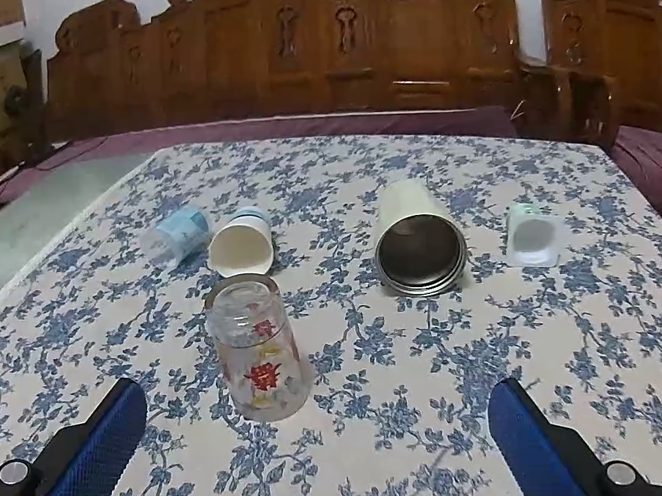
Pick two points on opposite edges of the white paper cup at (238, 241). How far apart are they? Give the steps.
Real size ≈ 7.1 cm
Edges: (210, 244), (272, 239)
Size in the image = √((272 − 210)² + (244 − 239)²) = 62 px
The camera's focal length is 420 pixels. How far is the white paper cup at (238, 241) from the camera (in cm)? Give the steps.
Depth = focal length × real size / size in the image = 420 × 7.1 / 62 = 48.1 cm
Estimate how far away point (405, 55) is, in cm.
131.9
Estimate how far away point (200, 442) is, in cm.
30.9
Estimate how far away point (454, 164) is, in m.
0.69
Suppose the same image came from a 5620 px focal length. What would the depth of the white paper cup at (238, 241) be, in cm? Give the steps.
Depth = focal length × real size / size in the image = 5620 × 7.1 / 62 = 643.6 cm
